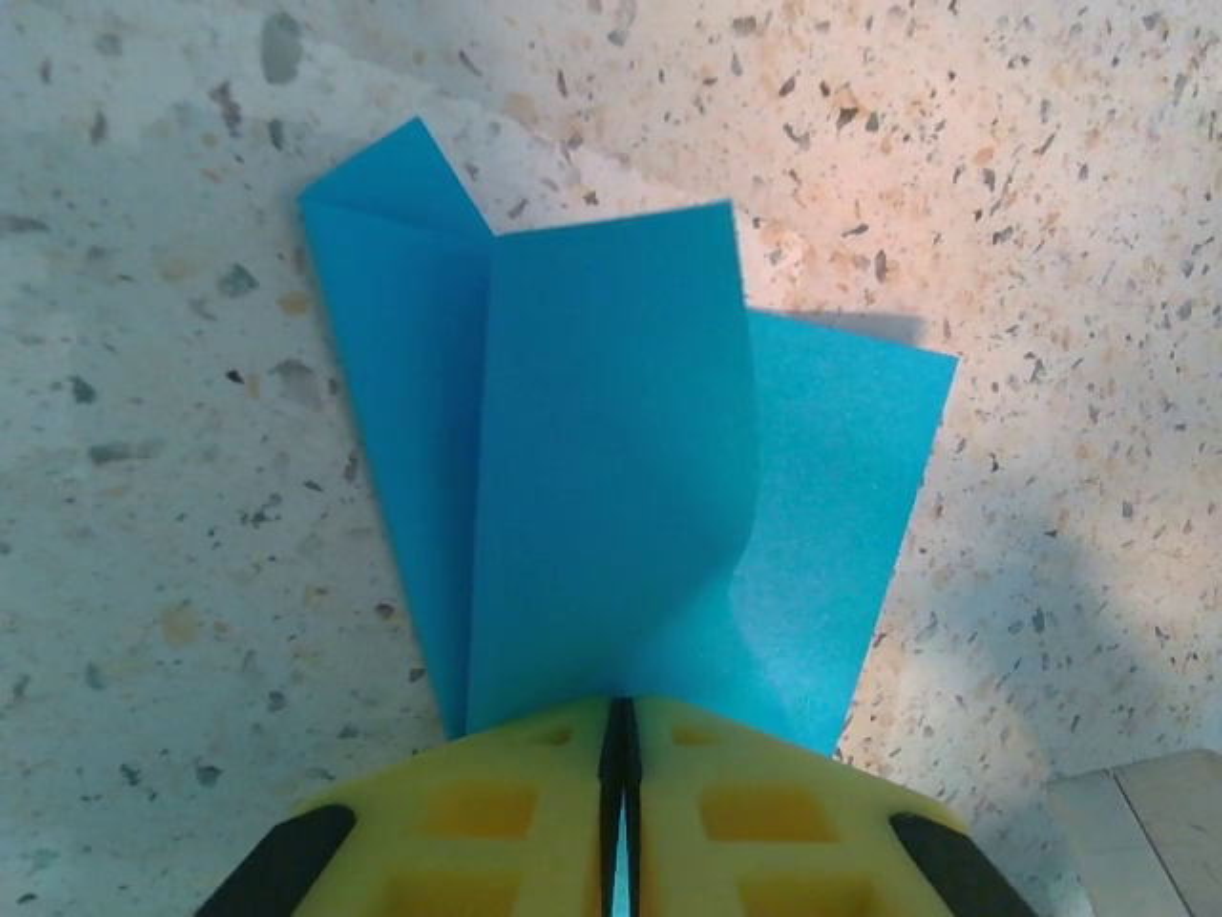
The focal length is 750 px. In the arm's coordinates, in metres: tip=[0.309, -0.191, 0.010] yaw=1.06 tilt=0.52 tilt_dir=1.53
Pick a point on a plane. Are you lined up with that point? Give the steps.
Plane: at (611, 459)
Spot straight below the gripper: (615, 723)
Gap right in the image: about -0.002 m
Gap up in the image: about 0.037 m
Image right, in the arm's axes = (cos(yaw), sin(yaw)) = (cos(1.06), sin(1.06)) = (0.489, 0.872)
Image up, in the arm's axes = (-sin(yaw), cos(yaw)) = (-0.872, 0.489)
Move = gap right * image right + gap up * image up = -0.002 * (0.489, 0.872) + 0.037 * (-0.872, 0.489) = (-0.033, 0.016) m
Goal = tip + move = (0.309, -0.191) + (-0.033, 0.016) = (0.276, -0.175) m
Length of the move = sqrt((-0.033)^2 + 0.016^2) = 0.037 m
Lined up (within 0.02 m)? 0.037 >= 0.02, so no
